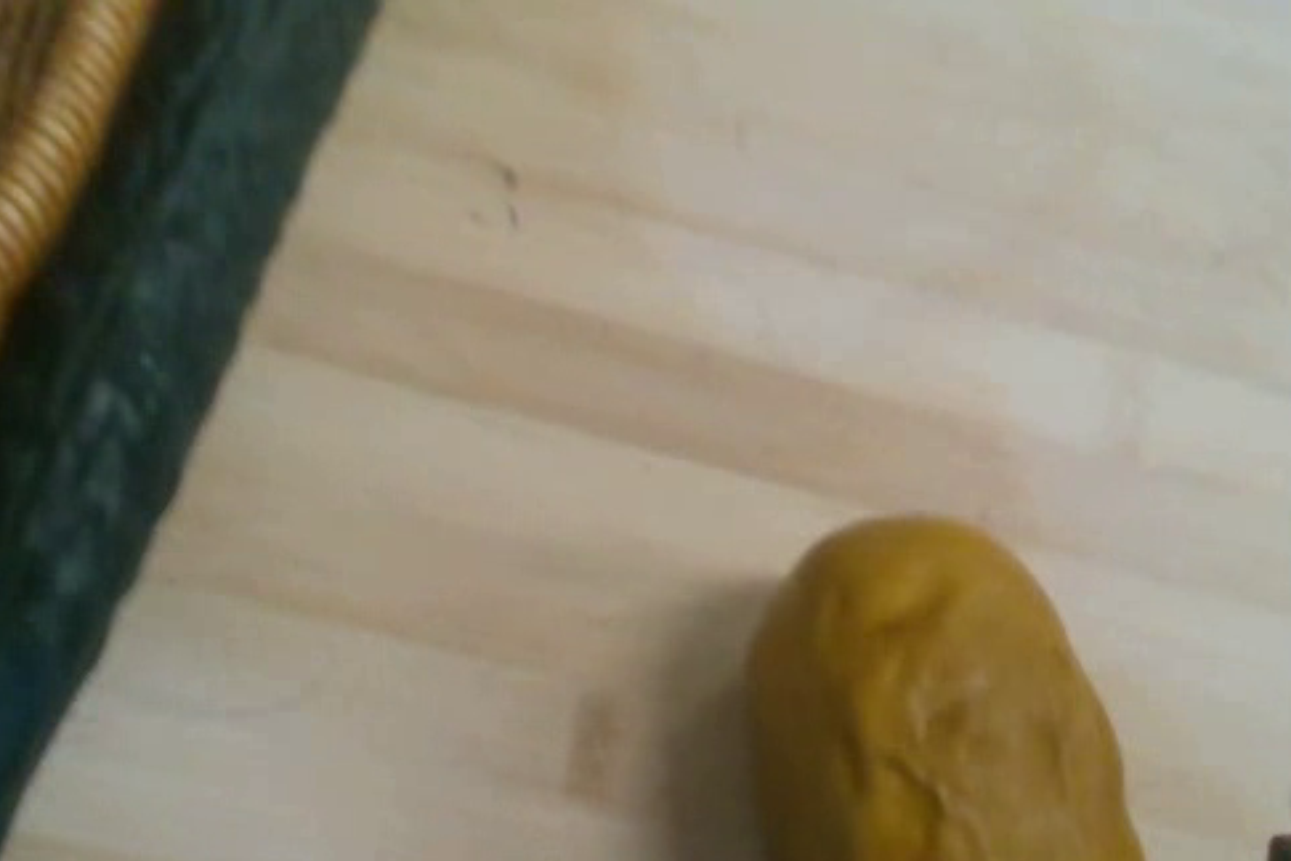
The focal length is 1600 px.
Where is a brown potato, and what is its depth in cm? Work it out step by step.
Position in the image: (946, 790)
Opposite edges: (767, 840), (1118, 756)
Size in the image = √((1118 - 767)² + (840 - 756)²) = 361 px
Physical size ≈ 5.8 cm
Depth = focal length × physical size / size in the image = 1600 × 5.8 / 361 = 25.7 cm
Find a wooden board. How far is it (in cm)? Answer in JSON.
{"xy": [822, 293], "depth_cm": 32.1}
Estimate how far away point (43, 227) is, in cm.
22.7
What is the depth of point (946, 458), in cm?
31.8
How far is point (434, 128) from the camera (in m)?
0.313
